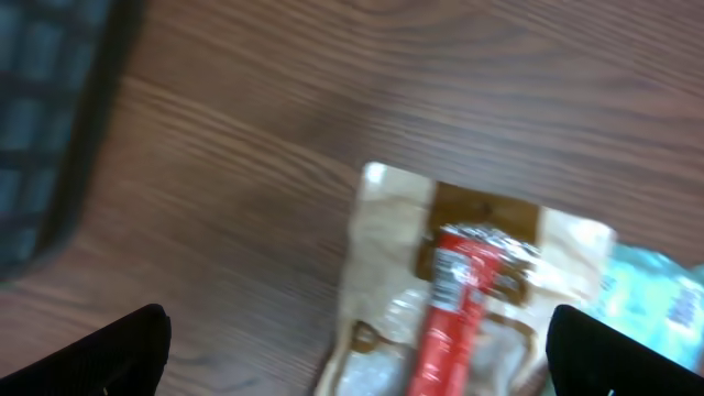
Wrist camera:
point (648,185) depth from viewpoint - 228 millimeters.
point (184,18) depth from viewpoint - 236 millimeters.
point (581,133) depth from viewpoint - 228 millimeters.
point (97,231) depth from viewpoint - 251 millimeters.
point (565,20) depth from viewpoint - 224 millimeters.
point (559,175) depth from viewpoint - 231 millimeters.
